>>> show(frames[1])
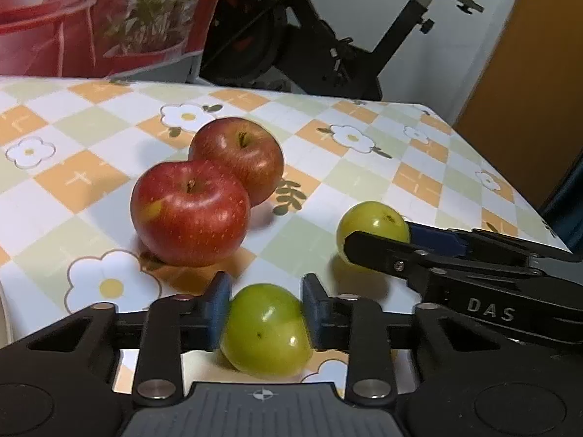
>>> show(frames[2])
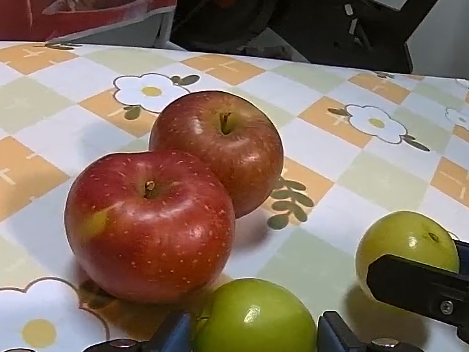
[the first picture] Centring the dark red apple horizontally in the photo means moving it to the right.
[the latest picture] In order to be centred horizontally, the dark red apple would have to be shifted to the right.
